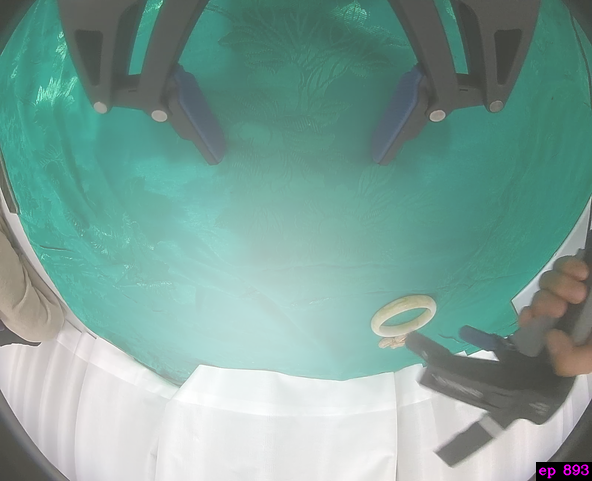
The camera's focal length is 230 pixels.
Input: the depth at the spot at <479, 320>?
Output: The camera is 27.7 centimetres from the spot at <479, 320>.
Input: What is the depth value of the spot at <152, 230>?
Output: Depth: 14.5 centimetres.
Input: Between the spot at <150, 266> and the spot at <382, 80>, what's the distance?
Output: About 21.9 centimetres apart.
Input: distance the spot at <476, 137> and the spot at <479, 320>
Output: Around 35.2 centimetres, point to point.
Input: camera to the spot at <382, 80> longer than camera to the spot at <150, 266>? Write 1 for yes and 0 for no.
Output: 0
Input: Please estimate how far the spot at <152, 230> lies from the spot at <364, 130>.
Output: I get 15.8 centimetres.
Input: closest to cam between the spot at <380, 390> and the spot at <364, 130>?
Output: I'd say the spot at <364, 130>.
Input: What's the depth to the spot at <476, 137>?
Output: Somewhere near 10.0 centimetres.
